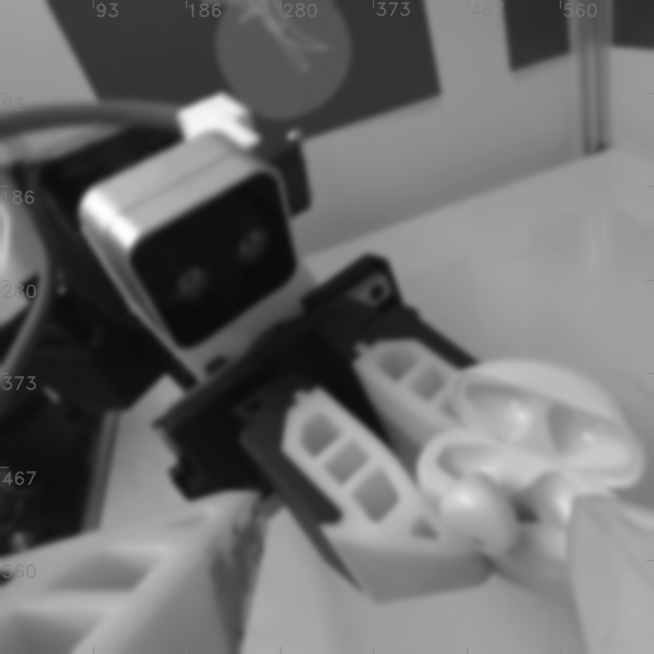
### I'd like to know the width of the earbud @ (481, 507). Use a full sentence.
The physical width of the earbud @ (481, 507) comes out to 1.6 centimeters.

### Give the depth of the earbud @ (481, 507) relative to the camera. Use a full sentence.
The depth of the earbud @ (481, 507) is 10.0 centimeters.

